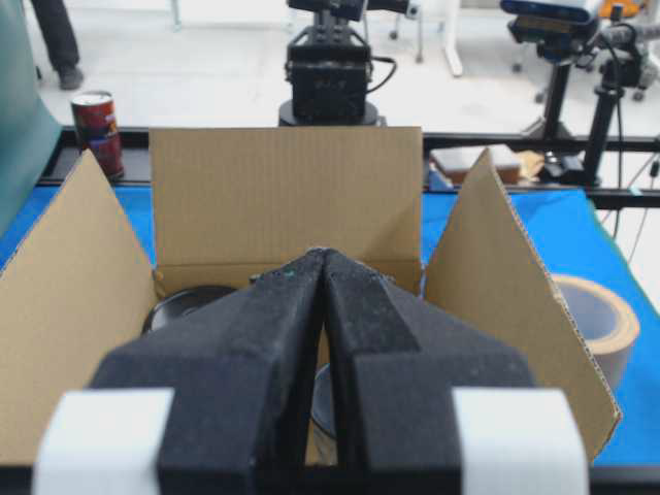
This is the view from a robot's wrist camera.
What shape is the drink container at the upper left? A cylinder
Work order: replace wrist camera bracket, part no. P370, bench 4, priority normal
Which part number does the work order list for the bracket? P370
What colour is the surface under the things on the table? The table surface is covered in bright blue.
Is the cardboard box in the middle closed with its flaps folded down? No, the cardboard box is open, with its flaps spread outward.
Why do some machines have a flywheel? A flywheel stores rotational energy and helps keep the machine's speed steady.
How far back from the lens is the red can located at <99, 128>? 70.1 cm.
